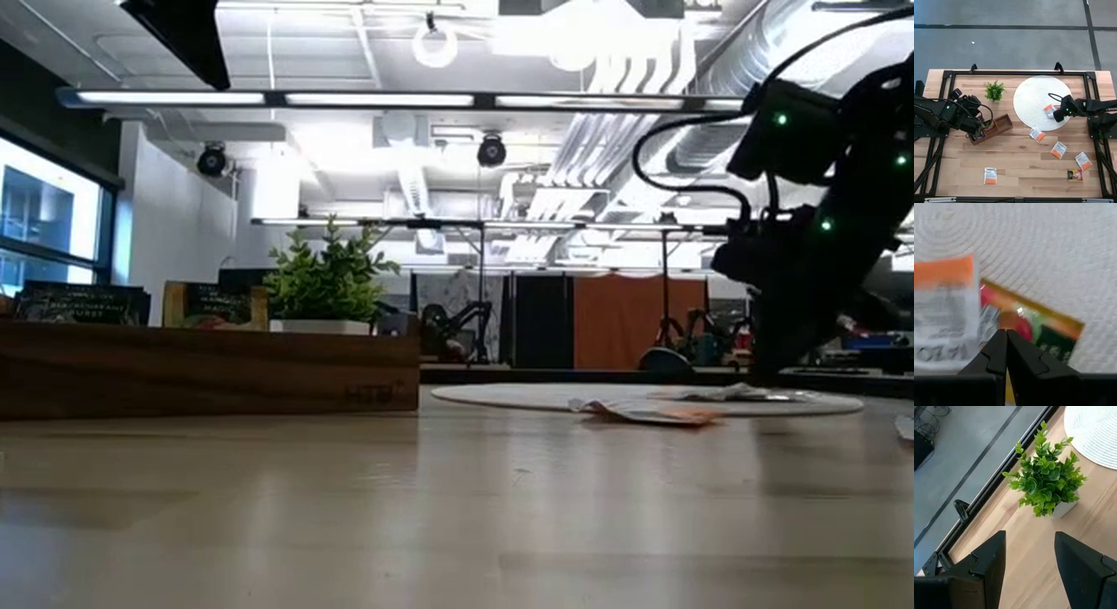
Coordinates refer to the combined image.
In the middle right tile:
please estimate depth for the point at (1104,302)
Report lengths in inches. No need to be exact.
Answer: 6 in
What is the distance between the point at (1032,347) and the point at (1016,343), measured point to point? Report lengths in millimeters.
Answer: 8 mm
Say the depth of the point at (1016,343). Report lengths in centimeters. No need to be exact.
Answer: 8 cm
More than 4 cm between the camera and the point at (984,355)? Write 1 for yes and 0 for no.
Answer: 1
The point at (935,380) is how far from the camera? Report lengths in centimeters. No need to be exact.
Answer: 3 cm
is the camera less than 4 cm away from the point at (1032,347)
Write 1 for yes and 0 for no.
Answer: 0
